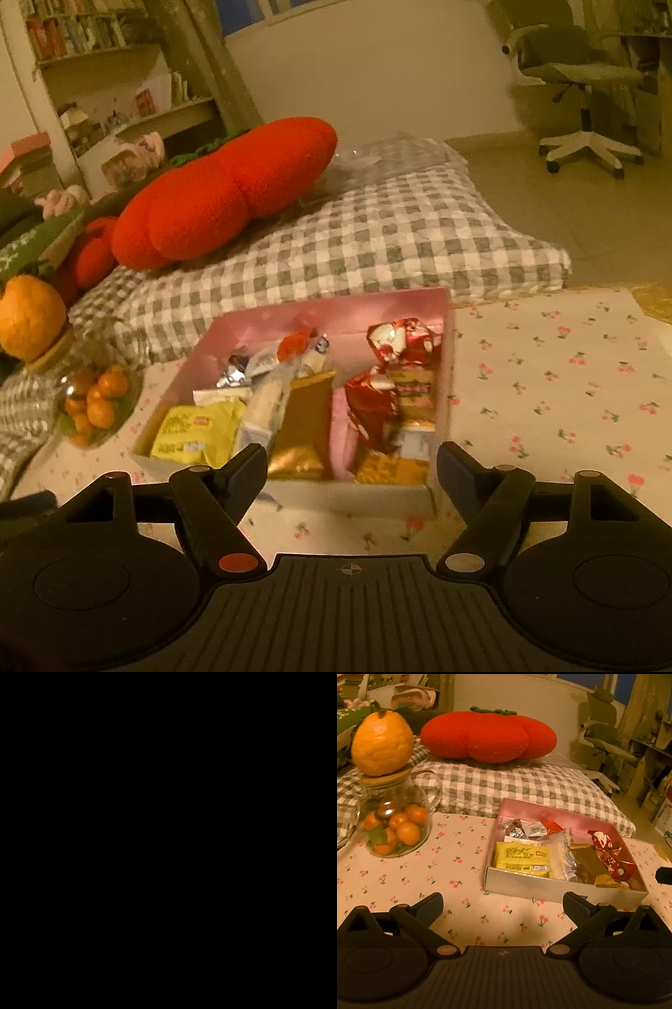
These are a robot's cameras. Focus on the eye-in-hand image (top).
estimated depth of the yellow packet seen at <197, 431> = 0.28 m
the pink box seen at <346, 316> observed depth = 0.38 m
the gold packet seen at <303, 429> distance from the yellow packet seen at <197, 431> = 0.09 m
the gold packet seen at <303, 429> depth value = 0.26 m
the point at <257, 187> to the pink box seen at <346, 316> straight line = 0.19 m
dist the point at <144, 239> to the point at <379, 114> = 1.88 m
